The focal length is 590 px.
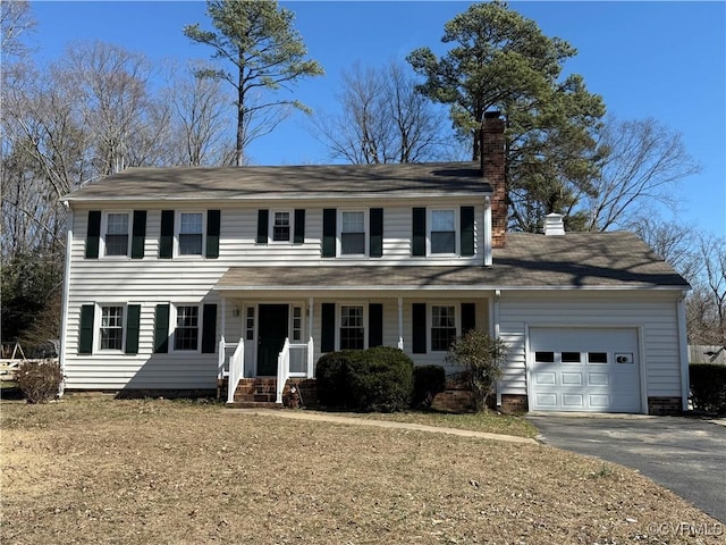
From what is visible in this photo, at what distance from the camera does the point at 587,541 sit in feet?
15.8

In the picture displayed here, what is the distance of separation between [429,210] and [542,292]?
3882 millimetres

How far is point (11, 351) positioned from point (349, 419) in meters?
23.5

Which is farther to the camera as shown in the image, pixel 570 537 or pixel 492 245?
pixel 492 245

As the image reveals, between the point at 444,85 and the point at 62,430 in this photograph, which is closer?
the point at 62,430

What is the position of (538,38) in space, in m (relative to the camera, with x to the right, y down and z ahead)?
(8.21, -10.97, 27.56)

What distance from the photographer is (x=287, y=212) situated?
55.0ft

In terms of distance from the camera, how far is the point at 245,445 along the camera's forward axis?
28.3ft

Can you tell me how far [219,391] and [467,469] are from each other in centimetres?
870

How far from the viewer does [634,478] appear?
7055 mm

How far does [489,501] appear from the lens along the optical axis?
5934mm

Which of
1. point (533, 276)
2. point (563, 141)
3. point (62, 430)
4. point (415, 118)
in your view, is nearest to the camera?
point (62, 430)

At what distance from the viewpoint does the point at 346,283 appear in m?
14.9

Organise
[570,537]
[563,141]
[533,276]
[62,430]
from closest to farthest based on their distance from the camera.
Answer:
[570,537]
[62,430]
[533,276]
[563,141]

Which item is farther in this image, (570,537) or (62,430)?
(62,430)

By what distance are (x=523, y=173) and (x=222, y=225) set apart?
54.2ft

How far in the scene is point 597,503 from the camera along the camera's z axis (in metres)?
5.91

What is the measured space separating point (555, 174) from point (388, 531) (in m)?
25.1

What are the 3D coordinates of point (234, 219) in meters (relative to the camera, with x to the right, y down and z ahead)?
(-3.66, -1.50, 16.73)

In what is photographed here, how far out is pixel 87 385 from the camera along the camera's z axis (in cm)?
1608

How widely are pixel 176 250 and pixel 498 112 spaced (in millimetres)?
10452

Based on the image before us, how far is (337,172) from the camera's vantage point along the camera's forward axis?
65.4 feet

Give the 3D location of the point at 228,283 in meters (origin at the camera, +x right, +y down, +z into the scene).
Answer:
(-3.44, 0.28, 15.05)
